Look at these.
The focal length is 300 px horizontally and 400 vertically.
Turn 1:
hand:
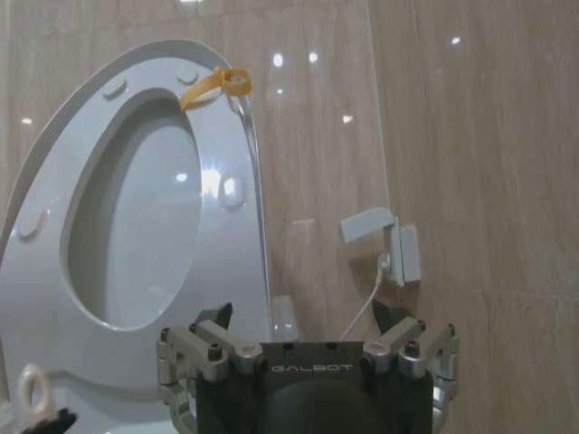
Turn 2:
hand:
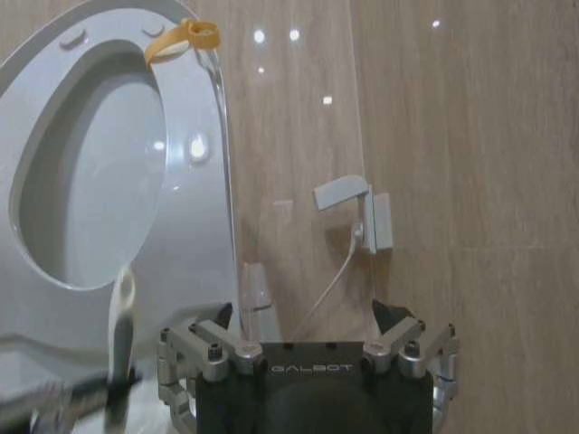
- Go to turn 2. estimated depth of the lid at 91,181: 0.453 m.
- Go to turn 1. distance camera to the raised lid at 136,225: 0.478 m.
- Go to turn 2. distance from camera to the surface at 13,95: 0.430 m.
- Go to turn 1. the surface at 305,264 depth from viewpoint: 0.754 m.
